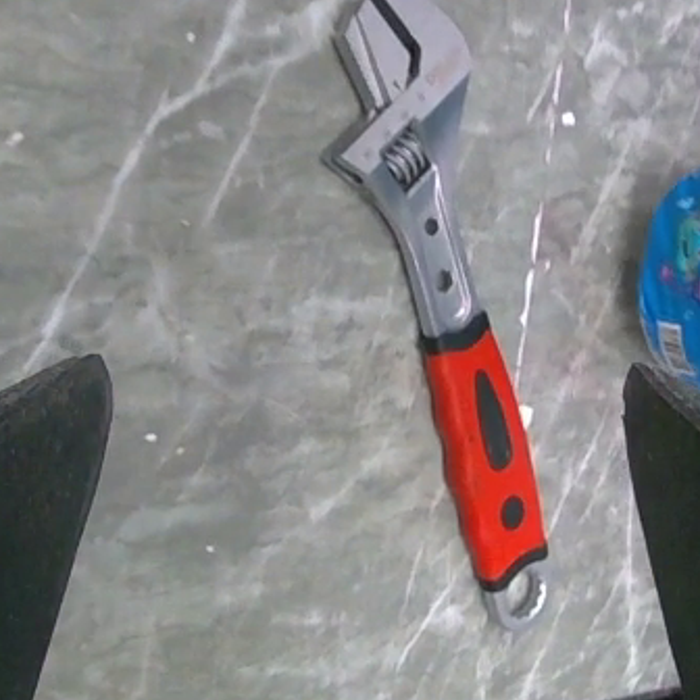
Is the measured width of the red handle above 2 centimetres?
A) Yes
B) No
A

For the red handle located at [490, 476] to reach the location of the adjustable wrench located at [398, 44], what distances along the camera's left/right, up/down and forward/back are needed?
A) left 3.5 centimetres, down 15.5 centimetres, back 3.6 centimetres
B) left 3.5 centimetres, up 15.5 centimetres, back 3.6 centimetres
C) right 3.5 centimetres, up 15.5 centimetres, back 3.6 centimetres
D) right 3.5 centimetres, down 15.5 centimetres, back 3.6 centimetres
B

